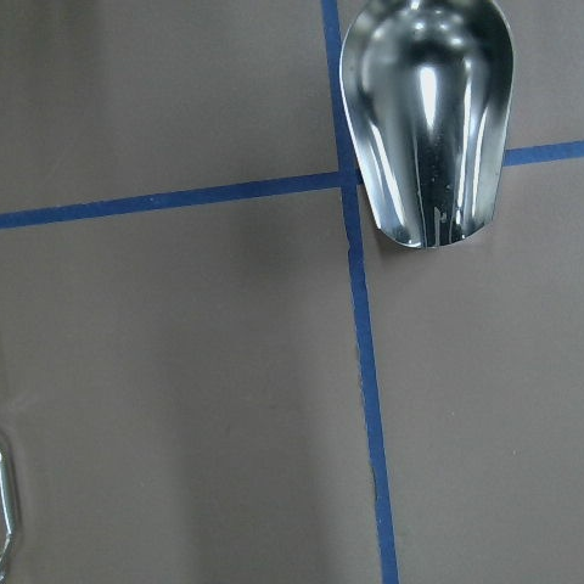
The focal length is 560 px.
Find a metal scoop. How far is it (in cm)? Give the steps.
Pixel: (426, 63)
Edge pixels: (349, 124), (506, 124)
Size in pixels = 506 − 349 = 157 px
Physical size ≈ 8.9 cm
Distance from the camera = focal length × physical size / size in pixels = 560 × 8.9 / 157 = 31.7 cm
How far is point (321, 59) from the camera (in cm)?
35.8
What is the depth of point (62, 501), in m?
0.37
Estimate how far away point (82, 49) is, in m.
0.37
